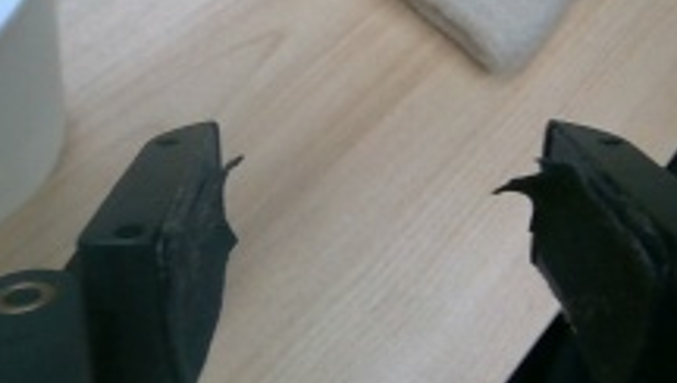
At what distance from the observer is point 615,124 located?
0.245 metres

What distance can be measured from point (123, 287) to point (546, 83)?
0.647 ft

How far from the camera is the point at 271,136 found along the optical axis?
8.17 inches

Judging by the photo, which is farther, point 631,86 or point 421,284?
point 631,86

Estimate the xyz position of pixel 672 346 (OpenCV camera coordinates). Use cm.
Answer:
(3.8, 1.8, 7.8)

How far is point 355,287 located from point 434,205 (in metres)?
0.038

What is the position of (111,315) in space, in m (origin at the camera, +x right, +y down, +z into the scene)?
(-0.026, 0.014, 0.079)

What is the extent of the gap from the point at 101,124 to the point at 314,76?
6.6cm

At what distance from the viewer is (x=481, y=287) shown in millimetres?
214

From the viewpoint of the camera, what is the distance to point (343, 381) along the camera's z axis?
194 millimetres

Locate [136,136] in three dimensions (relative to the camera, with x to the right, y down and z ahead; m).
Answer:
(-0.058, -0.016, 0.196)

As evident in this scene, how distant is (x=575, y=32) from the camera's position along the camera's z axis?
0.251 m

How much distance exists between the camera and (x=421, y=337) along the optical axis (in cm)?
20.4

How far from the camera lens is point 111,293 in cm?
7.8

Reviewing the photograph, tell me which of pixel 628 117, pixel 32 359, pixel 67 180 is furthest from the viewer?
pixel 628 117

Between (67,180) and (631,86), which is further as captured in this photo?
(631,86)

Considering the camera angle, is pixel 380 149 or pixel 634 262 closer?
pixel 634 262

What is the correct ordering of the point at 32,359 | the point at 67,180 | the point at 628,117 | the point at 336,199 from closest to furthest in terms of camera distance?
the point at 32,359 → the point at 67,180 → the point at 336,199 → the point at 628,117

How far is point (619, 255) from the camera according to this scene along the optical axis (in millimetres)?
84

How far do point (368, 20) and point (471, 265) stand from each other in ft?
0.287

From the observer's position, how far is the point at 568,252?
97 mm

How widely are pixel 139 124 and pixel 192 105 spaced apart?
17mm

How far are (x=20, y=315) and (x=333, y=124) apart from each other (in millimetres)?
151
